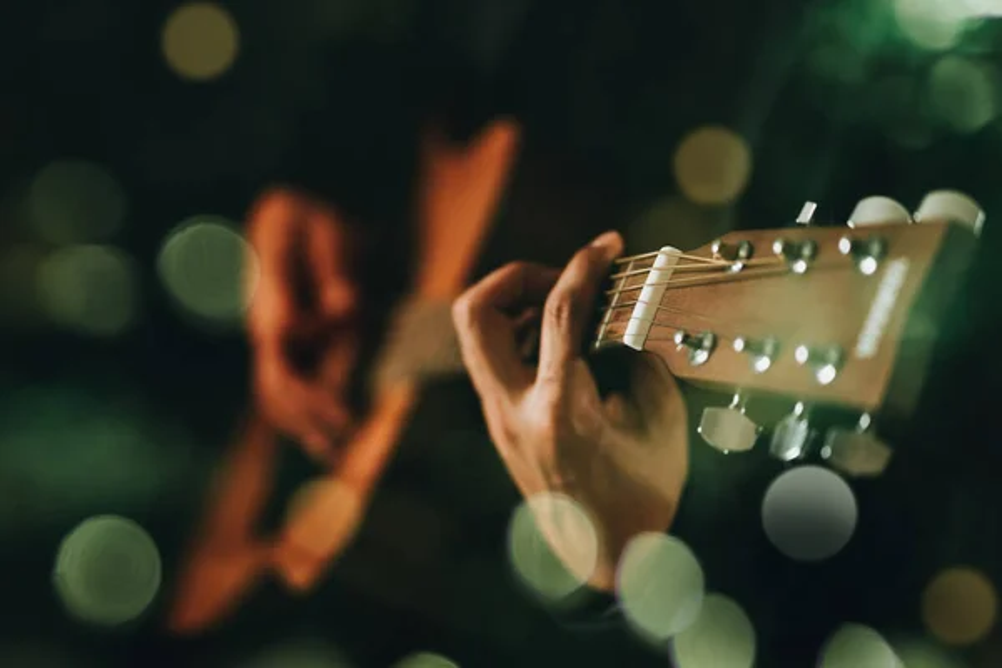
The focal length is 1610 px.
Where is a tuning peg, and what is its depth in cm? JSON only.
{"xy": [857, 450], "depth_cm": 80.6}
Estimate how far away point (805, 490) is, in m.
1.032
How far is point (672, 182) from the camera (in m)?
1.161
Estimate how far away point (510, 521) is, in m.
1.171
